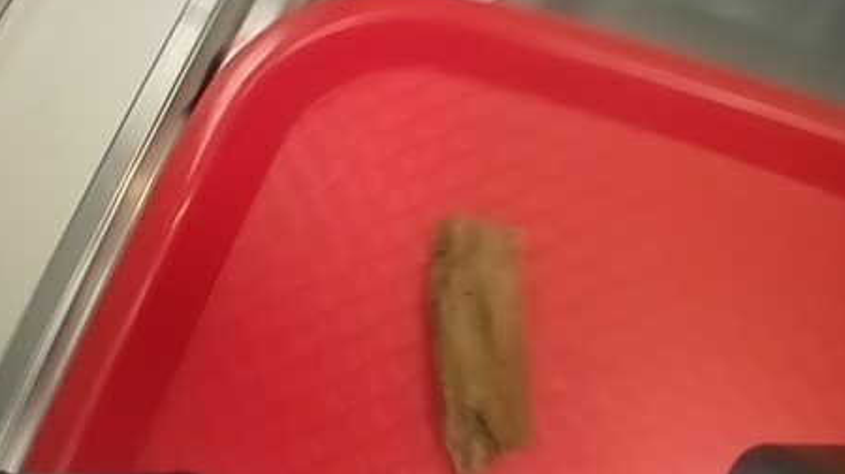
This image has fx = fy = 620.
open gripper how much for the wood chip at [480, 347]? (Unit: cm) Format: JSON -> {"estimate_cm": 2.3}
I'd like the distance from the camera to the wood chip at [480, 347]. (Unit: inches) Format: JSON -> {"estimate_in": 6.1}
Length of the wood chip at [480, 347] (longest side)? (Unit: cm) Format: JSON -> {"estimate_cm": 6.4}
